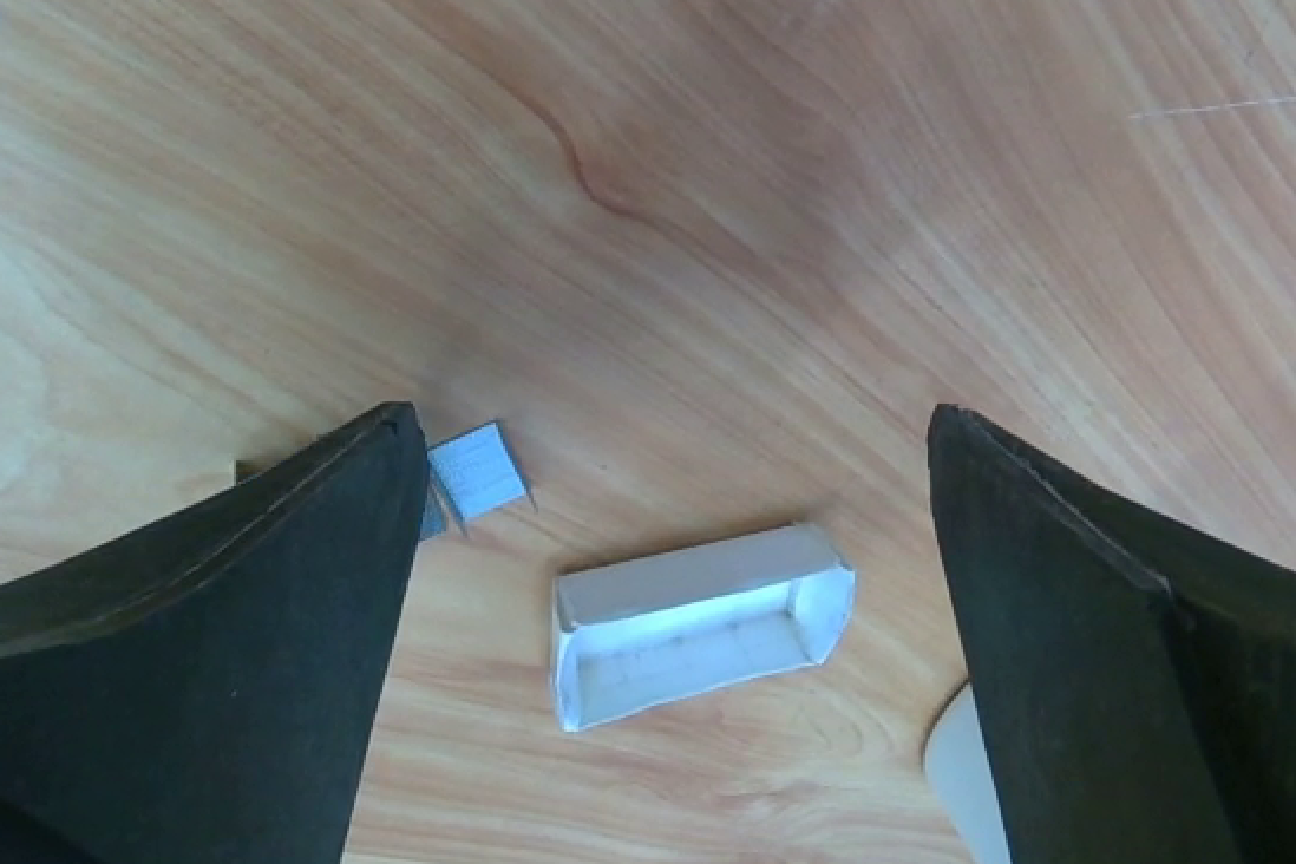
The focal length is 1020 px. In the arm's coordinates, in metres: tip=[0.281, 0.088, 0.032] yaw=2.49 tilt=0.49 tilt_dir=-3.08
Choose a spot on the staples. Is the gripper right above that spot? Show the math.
Staples: pixel (478, 470)
Going straight down, the gripper lands at: (601, 355)
Error right in the picture ≈ -0.022 m
Error up in the picture ≈ -0.016 m
Picture right, in the arm's axes = (cos(yaw), sin(yaw)) = (cos(2.49), sin(2.49)) = (-0.795, 0.606)
Picture up, in the arm's axes = (-sin(yaw), cos(yaw)) = (-0.606, -0.795)
Move = error right * picture right + error up * picture up = -0.022 * (-0.795, 0.606) + (-0.016) * (-0.606, -0.795) = (0.027, -0.001) m
Target = tip + move = (0.281, 0.088) + (0.027, -0.001) = (0.308, 0.087) m
Distance to move = sqrt(0.027^2 + (-0.001)^2) = 0.027 m
Lined up (within 0.02 m)? 0.027 >= 0.02, so no
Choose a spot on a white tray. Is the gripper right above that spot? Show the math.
White tray: pixel (702, 622)
Going straight down, the gripper lands at: (601, 355)
Error right in the picture ≈ 0.015 m
Error up in the picture ≈ -0.063 m
Picture right, in the arm's axes = (cos(yaw), sin(yaw)) = (cos(2.49), sin(2.49)) = (-0.795, 0.606)
Picture up, in the arm's axes = (-sin(yaw), cos(yaw)) = (-0.606, -0.795)
Move = error right * picture right + error up * picture up = 0.015 * (-0.795, 0.606) + (-0.063) * (-0.606, -0.795) = (0.026, 0.059) m
Target = tip + move = (0.281, 0.088) + (0.026, 0.059) = (0.307, 0.147) m
Distance to move = sqrt(0.026^2 + 0.059^2) = 0.064 m
Lined up (within 0.02 m)? 0.064 >= 0.02, so no
